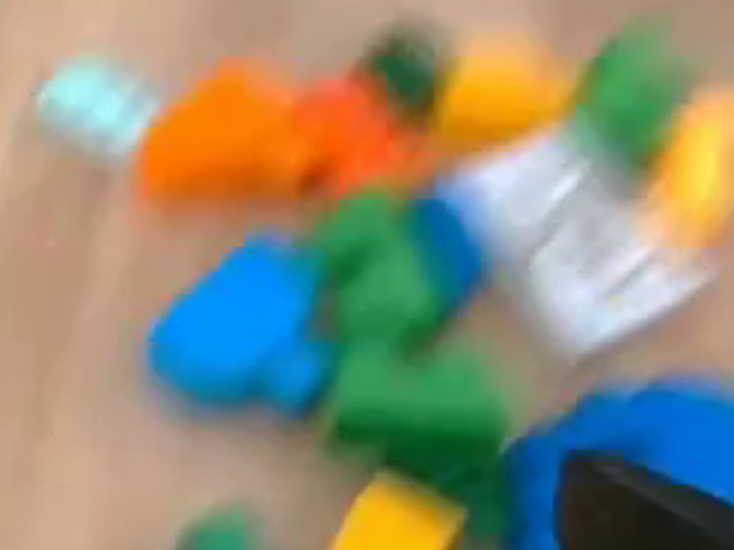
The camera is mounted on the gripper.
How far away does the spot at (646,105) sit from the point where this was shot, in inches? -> ~17.6 in.
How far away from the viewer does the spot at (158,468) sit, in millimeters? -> ~340 mm.
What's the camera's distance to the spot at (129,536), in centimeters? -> ~32.4 cm.
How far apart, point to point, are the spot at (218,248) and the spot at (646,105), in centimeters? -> ~19.3 cm.
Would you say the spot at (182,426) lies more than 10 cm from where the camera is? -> Yes.
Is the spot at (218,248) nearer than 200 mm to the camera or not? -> No.
